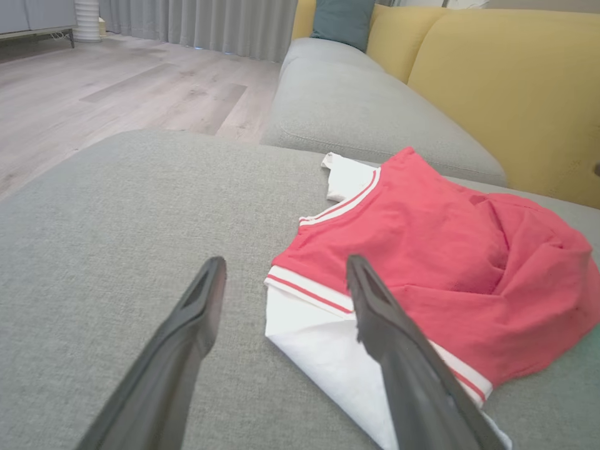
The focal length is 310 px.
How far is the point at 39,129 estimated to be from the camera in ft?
3.778

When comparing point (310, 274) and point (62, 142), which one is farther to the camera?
point (62, 142)

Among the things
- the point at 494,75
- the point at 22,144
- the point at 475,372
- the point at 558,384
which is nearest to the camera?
the point at 475,372

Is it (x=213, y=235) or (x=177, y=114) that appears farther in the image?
(x=177, y=114)

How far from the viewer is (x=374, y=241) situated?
25.3 centimetres

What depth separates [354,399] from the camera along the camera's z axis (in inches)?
6.73

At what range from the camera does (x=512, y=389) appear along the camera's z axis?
200 millimetres

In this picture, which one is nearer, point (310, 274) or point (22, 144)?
point (310, 274)

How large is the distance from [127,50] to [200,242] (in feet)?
10.498

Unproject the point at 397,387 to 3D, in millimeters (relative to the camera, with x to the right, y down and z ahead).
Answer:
(22, 37, 69)

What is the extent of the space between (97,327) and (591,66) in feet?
2.954

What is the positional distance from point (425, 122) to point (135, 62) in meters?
2.418

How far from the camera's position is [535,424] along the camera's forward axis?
0.185 meters

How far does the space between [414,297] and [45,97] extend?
6.364 ft

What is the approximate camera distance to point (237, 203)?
1.000 feet

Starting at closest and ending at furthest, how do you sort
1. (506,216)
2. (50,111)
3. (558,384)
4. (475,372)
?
(475,372) < (558,384) < (506,216) < (50,111)

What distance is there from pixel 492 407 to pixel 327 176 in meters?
0.285

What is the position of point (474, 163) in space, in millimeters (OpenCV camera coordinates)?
(384, -135, 691)

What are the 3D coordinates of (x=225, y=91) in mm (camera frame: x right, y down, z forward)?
(-501, -899, 2057)

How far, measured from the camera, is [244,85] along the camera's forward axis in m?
2.296

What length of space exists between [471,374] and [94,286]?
0.834 feet

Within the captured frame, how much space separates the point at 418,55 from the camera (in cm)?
148.1

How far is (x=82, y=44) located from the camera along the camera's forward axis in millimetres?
2575
